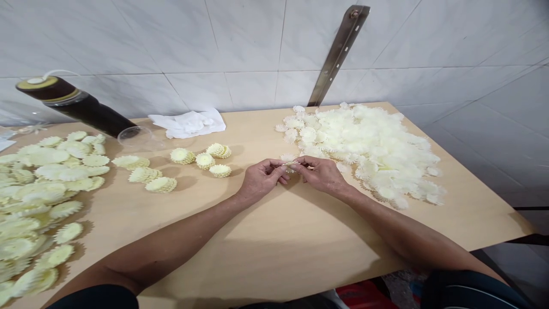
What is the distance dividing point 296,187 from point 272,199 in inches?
2.80

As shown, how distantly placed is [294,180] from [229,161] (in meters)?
0.185

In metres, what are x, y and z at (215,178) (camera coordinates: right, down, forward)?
(-0.140, 0.078, 0.340)

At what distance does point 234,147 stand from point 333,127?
0.294 m

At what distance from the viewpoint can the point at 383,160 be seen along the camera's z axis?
36.2 cm

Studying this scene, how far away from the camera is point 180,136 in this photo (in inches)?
15.91

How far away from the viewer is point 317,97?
1.650 ft

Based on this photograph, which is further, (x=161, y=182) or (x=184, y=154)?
(x=184, y=154)

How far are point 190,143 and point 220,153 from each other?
0.405 feet

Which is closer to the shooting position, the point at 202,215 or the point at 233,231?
the point at 202,215

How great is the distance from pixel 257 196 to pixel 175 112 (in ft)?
1.540

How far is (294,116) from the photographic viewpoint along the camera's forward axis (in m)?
0.465

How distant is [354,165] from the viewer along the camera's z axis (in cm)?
37.1

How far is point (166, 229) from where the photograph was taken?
0.232 m

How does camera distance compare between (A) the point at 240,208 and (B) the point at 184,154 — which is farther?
(B) the point at 184,154

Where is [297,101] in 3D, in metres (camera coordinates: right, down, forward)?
(0.103, -0.268, 0.508)

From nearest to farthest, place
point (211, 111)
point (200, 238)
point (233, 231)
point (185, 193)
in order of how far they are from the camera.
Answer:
point (200, 238), point (233, 231), point (185, 193), point (211, 111)

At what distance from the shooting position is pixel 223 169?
0.325 metres

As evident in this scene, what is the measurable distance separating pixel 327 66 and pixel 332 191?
46.1 centimetres

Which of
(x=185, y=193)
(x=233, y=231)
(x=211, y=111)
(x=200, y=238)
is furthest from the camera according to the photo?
(x=211, y=111)

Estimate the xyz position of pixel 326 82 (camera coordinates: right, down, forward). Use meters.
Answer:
(0.184, -0.313, 0.442)

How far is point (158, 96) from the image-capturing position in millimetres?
403

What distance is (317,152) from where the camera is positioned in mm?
365
